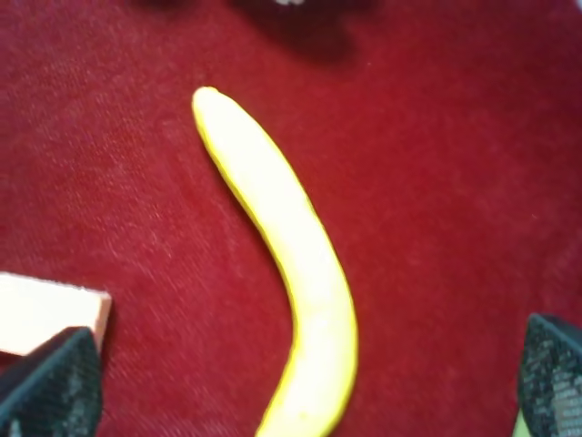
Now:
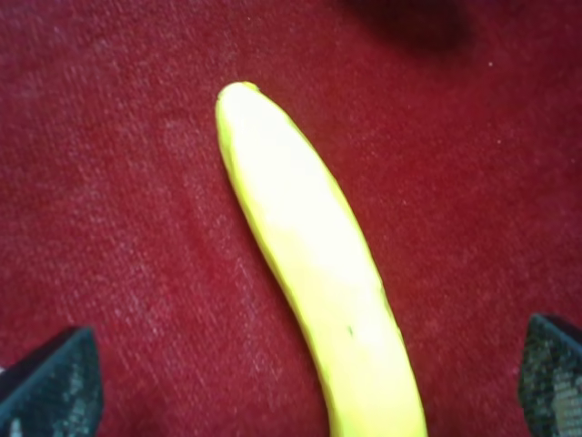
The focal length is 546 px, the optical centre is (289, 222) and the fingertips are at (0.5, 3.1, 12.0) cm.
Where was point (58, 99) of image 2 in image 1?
[94, 115]
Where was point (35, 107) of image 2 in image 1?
[79, 121]
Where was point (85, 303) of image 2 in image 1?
[122, 241]
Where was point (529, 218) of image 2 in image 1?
[410, 159]
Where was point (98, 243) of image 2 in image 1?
[127, 202]
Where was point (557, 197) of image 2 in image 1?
[428, 143]
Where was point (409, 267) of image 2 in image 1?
[334, 199]
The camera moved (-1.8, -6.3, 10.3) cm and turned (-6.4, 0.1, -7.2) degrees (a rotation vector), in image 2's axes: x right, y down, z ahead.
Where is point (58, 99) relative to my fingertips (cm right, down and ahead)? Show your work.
Same point in image 1: (94, 115)
Lens distortion: small
With the camera's turn undone = (94, 115) rotated by (6.4, -0.1, 7.2) degrees = (106, 25)
Parallax in y = 25 - 99 = -74 px
Pixels from centre = 25 - 222 = -197 px
Depth = (focal length * move down - pixels from centre * move ahead) / parallax = (546 * (-6.3) - (-197) * 10.3) / (-74) = (-3439.8 - (-2029.1)) / (-74) = -1410.7 / (-74) = 19.1 cm
Right of the camera = (x - centre x) * depth / focal length = (58 - 289) * 19.1 / 546 = -8.1 cm
Down from the camera = (y - centre y) * depth / focal length = (99 - 222) * 19.1 / 546 = -4.3 cm
From the fingertips = (right, down, depth) - fingertips = (-8.1, -4.3, 19.1) - (0.5, 3.1, 12.0) = (-8.6, -7.4, 7.1) cm
Between the fingers? no
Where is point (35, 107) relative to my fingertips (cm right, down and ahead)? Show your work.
Same point in image 1: (79, 121)
Lens distortion: small
With the camera's turn undone = (79, 121) rotated by (6.4, -0.1, 7.2) degrees = (90, 30)
Parallax in y = 30 - 107 = -77 px
Pixels from centre = 30 - 222 = -192 px
Depth = (focal length * move down - pixels from centre * move ahead) / parallax = (546 * (-6.3) - (-192) * 10.3) / (-77) = (-3439.8 - (-1977.6)) / (-77) = -1462.2 / (-77) = 19.0 cm
Right of the camera ~ -8.7 cm
Down from the camera ~ -3.9 cm
From the fingertips = (right, down, depth) - fingertips = (-8.7, -3.9, 19.0) - (0.5, 3.1, 12.0) = (-9.2, -7.0, 7.0) cm
Between the fingers? no
